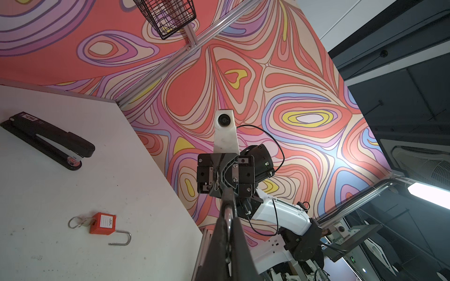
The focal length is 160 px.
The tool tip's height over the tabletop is 14.1 inches.
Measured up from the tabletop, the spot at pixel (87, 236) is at 0.0 inches.
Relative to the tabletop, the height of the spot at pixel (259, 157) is 16.0 inches.
